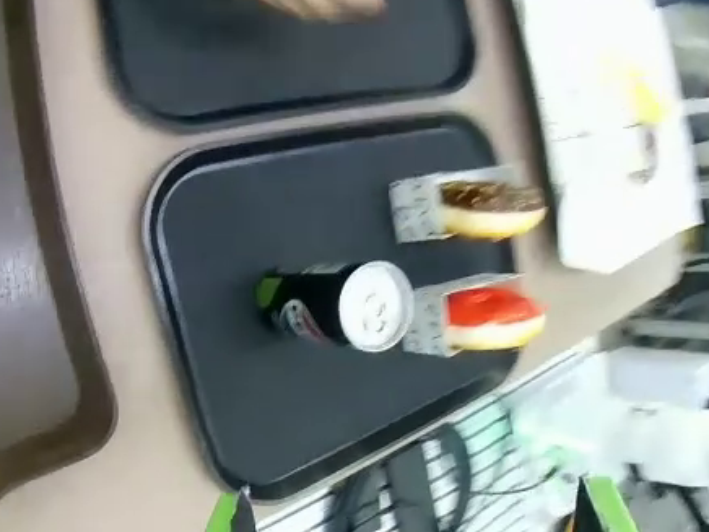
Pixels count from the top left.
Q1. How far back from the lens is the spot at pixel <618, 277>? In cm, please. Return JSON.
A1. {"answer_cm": 70.8}

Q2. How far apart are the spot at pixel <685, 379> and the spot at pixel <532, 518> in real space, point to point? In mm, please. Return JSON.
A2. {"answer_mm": 1414}

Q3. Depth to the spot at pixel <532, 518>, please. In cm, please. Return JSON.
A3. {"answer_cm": 86.4}

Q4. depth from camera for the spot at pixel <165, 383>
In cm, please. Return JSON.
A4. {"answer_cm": 38.3}

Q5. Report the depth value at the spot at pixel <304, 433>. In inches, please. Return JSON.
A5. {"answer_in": 17.5}

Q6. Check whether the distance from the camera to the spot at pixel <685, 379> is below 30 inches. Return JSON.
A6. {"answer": false}

